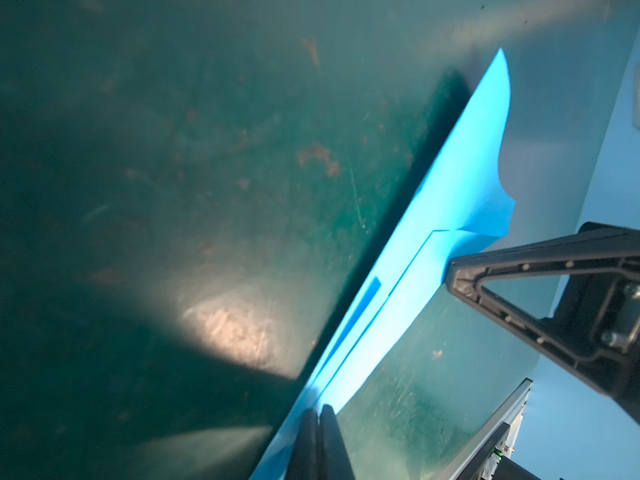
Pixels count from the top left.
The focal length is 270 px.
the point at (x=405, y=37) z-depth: 3.4 inches
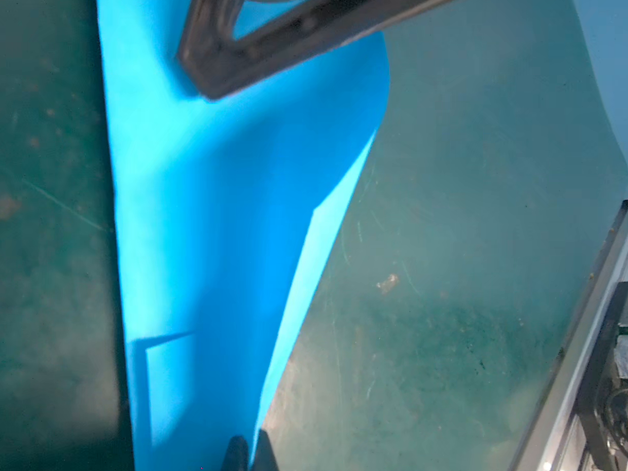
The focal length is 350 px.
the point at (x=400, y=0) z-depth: 2.7 inches
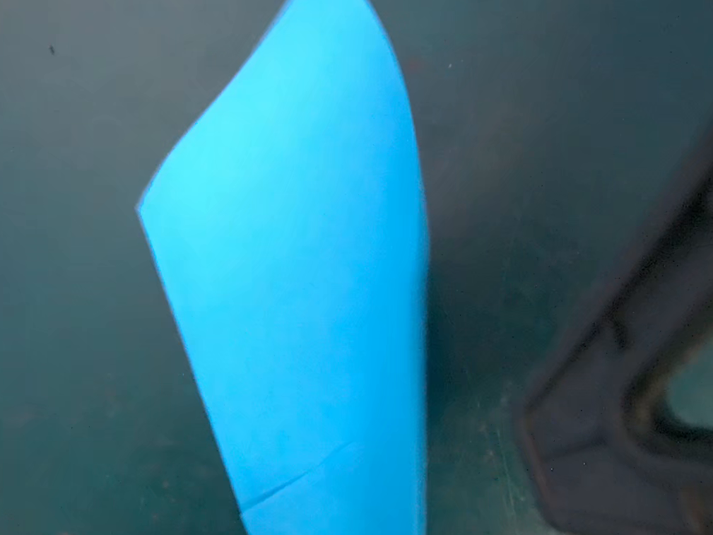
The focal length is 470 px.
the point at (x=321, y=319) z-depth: 5.4 inches
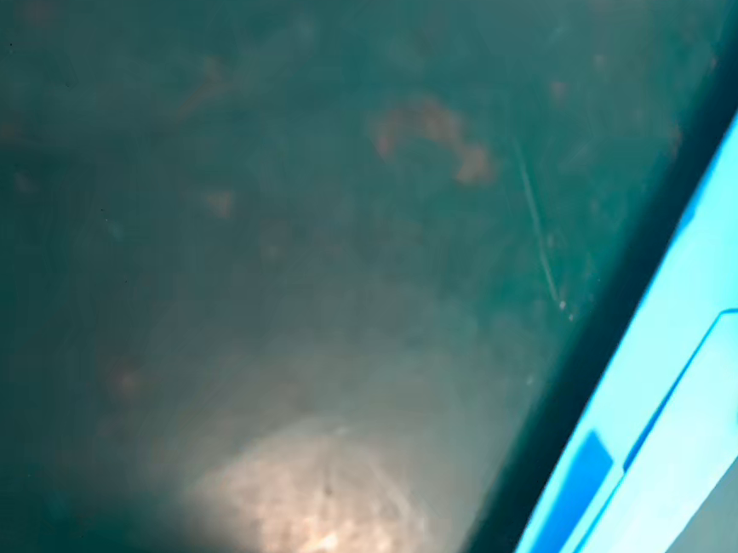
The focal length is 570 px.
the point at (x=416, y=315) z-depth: 2.6 inches
